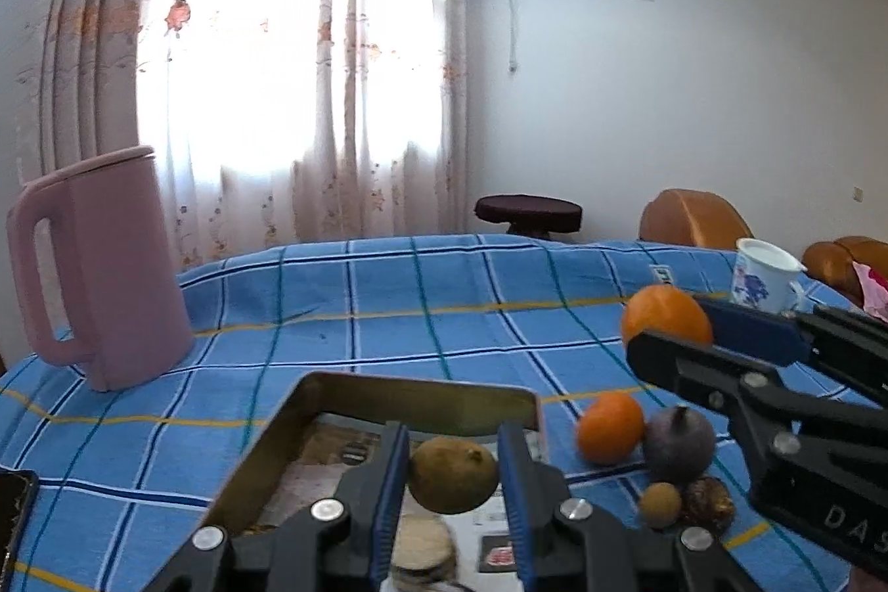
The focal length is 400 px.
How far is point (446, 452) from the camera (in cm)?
11.9
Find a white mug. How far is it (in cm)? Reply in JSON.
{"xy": [762, 276], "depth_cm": 38.3}
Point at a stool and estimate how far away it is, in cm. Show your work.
Pixel: (526, 211)
Opposite edges: (474, 209), (581, 223)
Size in pixels = sqrt((581 - 474)**2 + (223 - 209)**2) = 108 px
Physical size ~ 58.3 cm
Distance from the camera = focal length * physical size / size in pixels = 400 * 58.3 / 108 = 215.9 cm
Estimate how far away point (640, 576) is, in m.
0.062
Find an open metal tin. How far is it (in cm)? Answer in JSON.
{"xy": [412, 399], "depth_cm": 24.4}
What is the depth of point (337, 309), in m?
0.406
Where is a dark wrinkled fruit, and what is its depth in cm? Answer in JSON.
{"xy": [707, 501], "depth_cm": 17.0}
